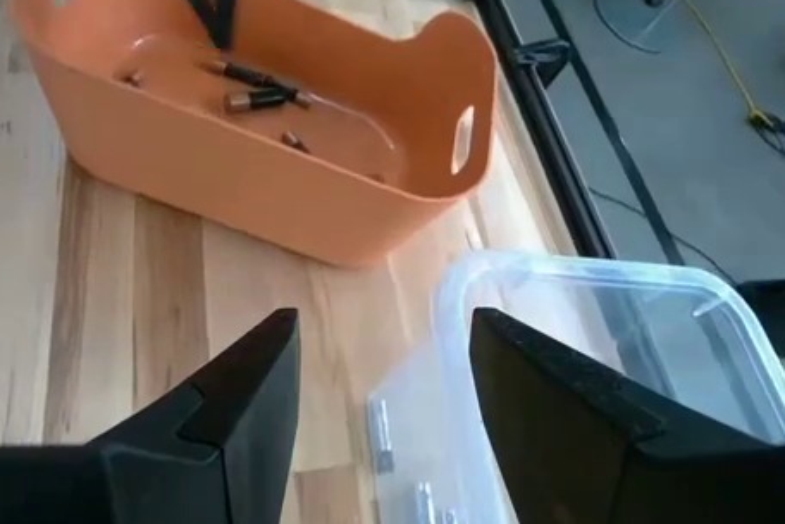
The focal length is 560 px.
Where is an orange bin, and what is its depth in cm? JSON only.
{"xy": [339, 199], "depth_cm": 30.8}
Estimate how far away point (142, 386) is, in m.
0.31
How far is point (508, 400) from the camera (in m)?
0.09
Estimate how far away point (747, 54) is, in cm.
280.8
